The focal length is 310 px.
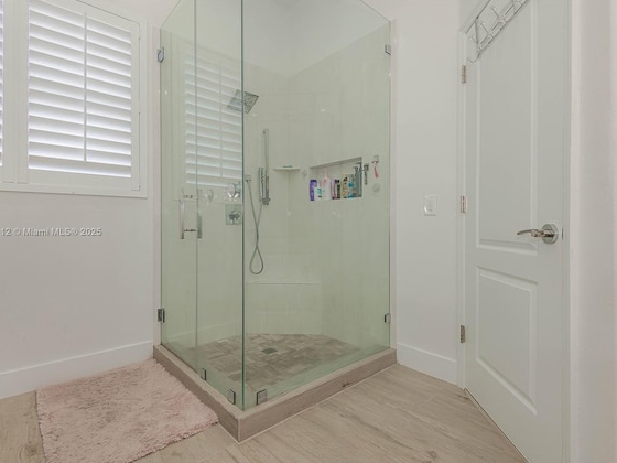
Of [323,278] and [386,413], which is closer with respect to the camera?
[386,413]

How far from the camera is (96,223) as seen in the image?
2.09 metres

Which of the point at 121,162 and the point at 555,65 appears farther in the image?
the point at 121,162

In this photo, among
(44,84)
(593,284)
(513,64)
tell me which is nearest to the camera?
(593,284)

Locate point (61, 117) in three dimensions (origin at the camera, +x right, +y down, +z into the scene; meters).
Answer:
(-1.54, -0.71, 1.96)

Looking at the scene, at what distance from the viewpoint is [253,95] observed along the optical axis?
6.60ft

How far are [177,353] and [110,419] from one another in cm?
61

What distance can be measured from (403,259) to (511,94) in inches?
46.0

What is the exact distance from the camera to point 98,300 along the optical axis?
82.7 inches

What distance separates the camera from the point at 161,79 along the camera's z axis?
93.0 inches

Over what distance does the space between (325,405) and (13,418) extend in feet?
5.17

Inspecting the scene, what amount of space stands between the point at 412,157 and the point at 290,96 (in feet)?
3.41

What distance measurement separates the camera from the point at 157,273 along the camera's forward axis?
7.74 ft

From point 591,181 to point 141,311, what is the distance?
261 centimetres

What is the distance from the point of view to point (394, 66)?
2.24 metres

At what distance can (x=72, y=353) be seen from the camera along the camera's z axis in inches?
78.5

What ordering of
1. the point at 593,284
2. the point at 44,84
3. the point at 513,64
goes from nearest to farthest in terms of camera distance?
the point at 593,284
the point at 513,64
the point at 44,84

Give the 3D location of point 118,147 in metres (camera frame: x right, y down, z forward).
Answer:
(-1.31, -0.58, 2.17)

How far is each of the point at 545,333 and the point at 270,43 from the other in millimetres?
2544

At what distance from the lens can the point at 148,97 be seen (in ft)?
7.54

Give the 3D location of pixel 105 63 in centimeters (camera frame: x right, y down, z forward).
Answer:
(-136, -113, 211)

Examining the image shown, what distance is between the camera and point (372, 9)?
7.58 ft

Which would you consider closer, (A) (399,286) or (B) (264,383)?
(B) (264,383)
